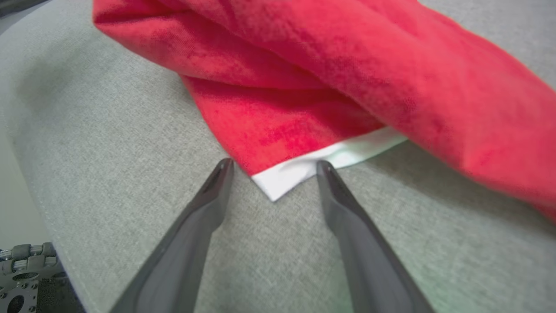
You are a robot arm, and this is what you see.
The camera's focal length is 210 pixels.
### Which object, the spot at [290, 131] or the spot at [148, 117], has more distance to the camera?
The spot at [148, 117]

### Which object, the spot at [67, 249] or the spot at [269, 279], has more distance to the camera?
The spot at [67, 249]

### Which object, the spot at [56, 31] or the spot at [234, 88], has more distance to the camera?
The spot at [56, 31]

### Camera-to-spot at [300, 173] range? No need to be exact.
11 centimeters

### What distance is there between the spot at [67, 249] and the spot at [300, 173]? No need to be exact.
15 centimeters

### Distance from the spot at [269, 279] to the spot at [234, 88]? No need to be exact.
10 centimeters

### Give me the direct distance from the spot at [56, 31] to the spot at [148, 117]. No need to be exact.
19 centimeters

